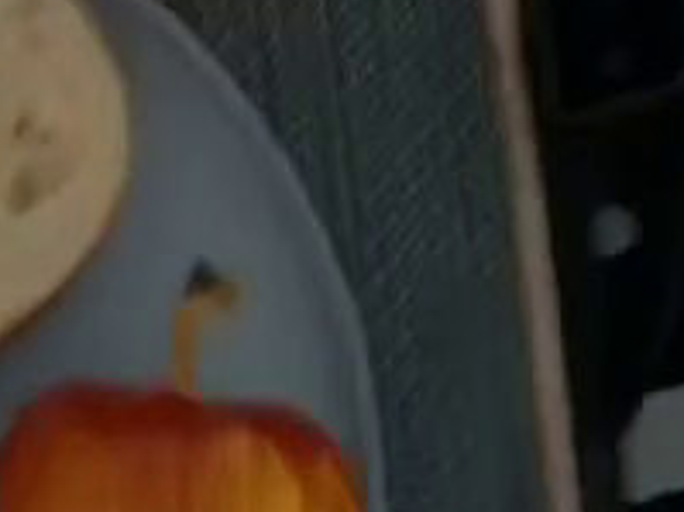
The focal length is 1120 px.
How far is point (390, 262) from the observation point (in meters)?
0.304

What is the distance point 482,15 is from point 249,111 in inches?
4.01

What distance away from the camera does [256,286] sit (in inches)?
10.51

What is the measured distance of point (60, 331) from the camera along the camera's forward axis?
0.798ft

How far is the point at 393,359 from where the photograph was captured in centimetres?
30.0

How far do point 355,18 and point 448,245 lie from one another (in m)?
0.066

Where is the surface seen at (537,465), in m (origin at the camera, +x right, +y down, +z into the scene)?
(0.052, 0.058, 0.319)

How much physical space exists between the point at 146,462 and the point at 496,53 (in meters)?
0.194

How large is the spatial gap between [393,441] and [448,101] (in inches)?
3.83

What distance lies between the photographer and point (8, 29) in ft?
0.762

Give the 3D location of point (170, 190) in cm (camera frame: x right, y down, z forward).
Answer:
(-4.0, -1.5, 25.8)

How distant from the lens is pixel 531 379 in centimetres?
32.4

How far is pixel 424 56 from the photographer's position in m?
0.327

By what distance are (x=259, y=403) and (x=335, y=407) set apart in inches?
0.80

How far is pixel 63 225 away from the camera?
0.229m

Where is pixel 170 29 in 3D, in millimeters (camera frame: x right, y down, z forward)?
(-40, -51, 258)

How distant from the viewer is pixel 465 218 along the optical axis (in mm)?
323

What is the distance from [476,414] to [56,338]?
0.123 meters
